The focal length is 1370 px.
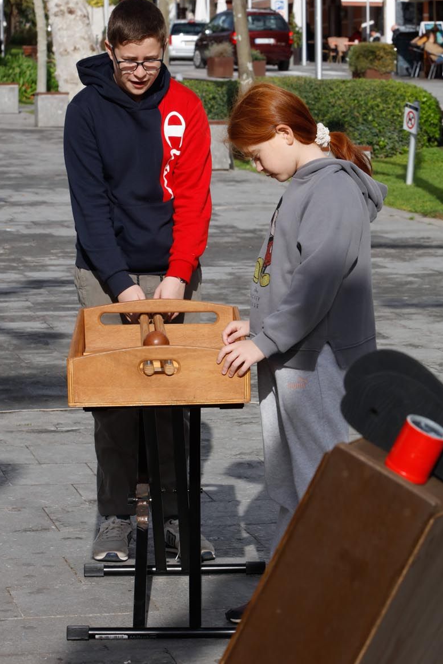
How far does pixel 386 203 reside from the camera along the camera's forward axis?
15416mm

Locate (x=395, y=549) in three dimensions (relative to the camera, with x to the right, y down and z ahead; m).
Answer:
(0.22, 0.27, 1.70)

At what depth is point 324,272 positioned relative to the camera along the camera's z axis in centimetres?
337

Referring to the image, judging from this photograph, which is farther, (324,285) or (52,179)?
(52,179)

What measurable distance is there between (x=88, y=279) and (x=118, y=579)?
3.26ft

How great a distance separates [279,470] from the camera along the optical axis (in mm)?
3690

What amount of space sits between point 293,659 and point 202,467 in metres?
3.98

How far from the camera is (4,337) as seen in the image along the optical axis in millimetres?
8515

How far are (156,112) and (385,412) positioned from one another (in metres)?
2.79

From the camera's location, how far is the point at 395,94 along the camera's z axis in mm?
19881

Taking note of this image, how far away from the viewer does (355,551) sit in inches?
68.9

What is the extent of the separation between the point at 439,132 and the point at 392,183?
423 cm

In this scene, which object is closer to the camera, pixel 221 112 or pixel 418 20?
pixel 221 112

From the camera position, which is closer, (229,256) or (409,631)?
(409,631)

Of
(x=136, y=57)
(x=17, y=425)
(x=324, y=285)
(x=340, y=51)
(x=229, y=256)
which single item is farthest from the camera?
(x=340, y=51)

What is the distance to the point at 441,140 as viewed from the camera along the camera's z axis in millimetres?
21768

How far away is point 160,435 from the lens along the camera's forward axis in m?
4.73

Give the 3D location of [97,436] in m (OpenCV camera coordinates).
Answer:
(-0.42, 0.35, 4.63)

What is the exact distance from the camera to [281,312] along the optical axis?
340 centimetres

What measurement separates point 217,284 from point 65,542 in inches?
217

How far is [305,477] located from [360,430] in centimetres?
184

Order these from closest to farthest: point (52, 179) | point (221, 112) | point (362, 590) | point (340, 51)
point (362, 590) → point (52, 179) → point (221, 112) → point (340, 51)

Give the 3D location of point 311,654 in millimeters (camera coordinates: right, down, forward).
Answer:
(118, 421, 1802)
